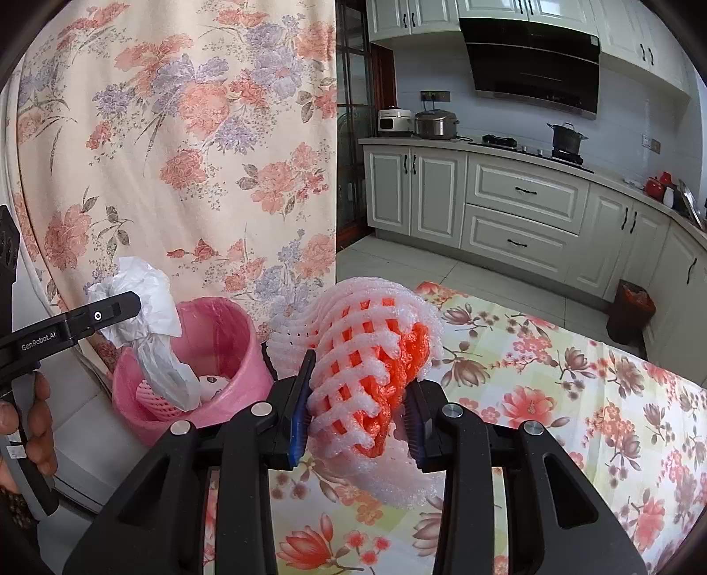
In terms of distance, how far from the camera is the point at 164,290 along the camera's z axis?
183mm

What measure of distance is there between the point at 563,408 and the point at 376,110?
7.839ft

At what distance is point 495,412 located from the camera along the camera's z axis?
0.280 m

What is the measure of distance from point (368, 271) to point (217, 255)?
1341mm

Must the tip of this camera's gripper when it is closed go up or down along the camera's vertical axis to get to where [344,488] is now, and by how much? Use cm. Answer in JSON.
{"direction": "down", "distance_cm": 16.8}

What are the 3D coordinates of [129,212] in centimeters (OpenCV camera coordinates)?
(-36.8, -13.1, 31.6)

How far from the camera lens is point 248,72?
36.7 cm

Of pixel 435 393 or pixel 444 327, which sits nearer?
pixel 435 393

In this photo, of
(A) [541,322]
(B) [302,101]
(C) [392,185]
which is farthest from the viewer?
(C) [392,185]

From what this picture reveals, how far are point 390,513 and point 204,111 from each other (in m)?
0.621

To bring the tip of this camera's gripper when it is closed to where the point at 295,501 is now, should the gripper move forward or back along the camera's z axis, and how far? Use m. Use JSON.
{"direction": "forward", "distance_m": 0.089}

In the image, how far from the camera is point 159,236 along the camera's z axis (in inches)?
14.80

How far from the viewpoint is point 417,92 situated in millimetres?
1759

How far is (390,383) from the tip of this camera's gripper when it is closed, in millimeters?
41

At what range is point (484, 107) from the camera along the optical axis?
59.11 inches

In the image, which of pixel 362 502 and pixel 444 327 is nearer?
pixel 362 502

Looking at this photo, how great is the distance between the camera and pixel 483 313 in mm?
429

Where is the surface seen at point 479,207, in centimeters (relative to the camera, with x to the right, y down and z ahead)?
(75.4, -51.6, 147.7)

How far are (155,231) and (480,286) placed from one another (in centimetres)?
160.8

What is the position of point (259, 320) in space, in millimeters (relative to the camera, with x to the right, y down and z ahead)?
(-220, 63, 596)

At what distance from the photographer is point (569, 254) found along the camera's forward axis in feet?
3.988

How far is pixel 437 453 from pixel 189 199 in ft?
1.609

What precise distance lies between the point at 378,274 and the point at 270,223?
48.04 inches

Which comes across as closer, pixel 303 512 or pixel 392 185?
pixel 303 512

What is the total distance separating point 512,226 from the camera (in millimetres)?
1392

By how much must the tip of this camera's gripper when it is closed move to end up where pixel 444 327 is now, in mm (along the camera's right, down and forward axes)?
(140, 19, 285)

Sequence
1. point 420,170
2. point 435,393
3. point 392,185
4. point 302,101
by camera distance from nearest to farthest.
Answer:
point 435,393 → point 302,101 → point 420,170 → point 392,185
